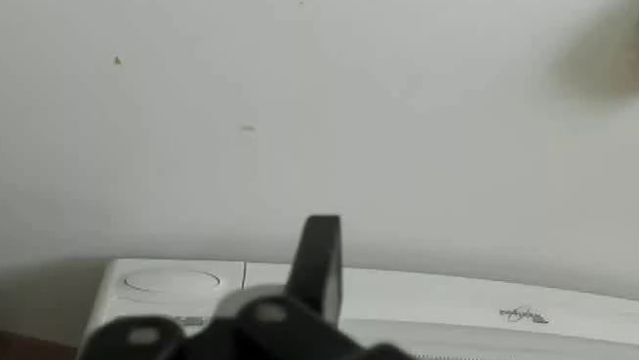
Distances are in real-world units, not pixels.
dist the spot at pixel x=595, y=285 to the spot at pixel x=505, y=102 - 21.2 cm
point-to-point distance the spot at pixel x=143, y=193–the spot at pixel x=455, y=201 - 23.8 cm
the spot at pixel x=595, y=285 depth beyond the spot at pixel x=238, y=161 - 8.6 cm
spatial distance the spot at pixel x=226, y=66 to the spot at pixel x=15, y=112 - 14.5 cm
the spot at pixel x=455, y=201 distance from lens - 56.7 cm
